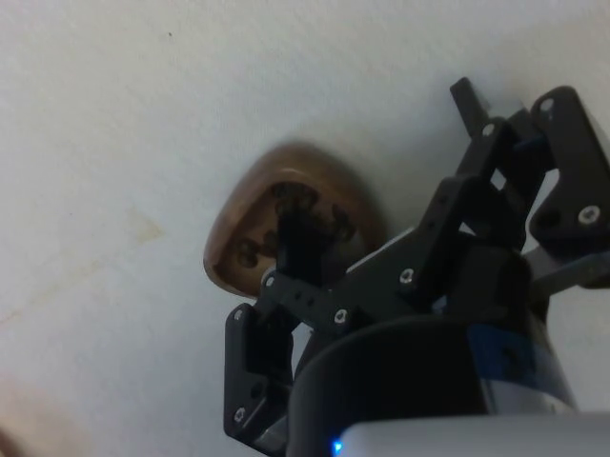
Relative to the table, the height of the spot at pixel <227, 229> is 1 in.
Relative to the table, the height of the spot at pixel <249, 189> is 1 in.
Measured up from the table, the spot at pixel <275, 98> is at 0 in.
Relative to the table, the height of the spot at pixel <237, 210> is 1 in.
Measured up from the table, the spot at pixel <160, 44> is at 0 in.
